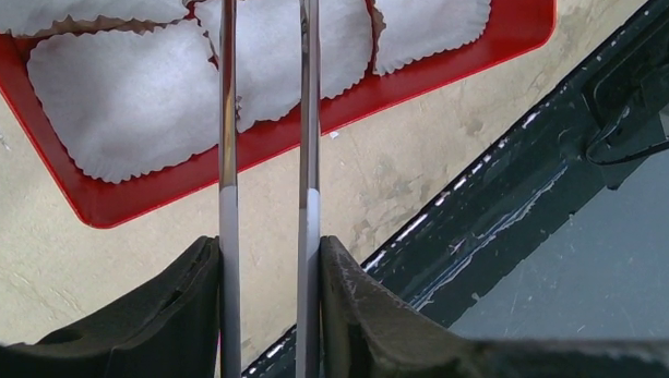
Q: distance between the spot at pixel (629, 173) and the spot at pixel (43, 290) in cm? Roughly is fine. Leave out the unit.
45
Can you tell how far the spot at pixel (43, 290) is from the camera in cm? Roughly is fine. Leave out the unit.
26
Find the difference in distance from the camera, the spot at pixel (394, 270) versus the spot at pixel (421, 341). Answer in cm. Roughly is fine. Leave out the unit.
29
